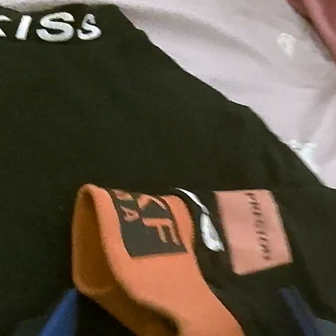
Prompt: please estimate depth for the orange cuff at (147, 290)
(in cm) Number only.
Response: 9.2

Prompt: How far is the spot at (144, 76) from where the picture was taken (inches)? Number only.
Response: 7.2

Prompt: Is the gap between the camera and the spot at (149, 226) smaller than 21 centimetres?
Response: Yes.

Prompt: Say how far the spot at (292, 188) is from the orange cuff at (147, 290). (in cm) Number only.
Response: 15.8

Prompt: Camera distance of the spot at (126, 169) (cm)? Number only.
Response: 14.6

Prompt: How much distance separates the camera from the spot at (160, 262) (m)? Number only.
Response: 0.110

